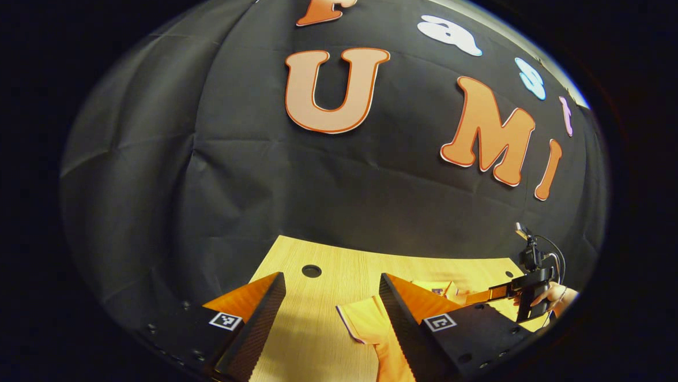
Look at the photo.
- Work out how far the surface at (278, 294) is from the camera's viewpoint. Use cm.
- about 11.5 cm
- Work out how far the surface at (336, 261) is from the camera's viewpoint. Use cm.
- about 37.8 cm
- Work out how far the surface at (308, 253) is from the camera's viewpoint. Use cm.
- about 38.9 cm
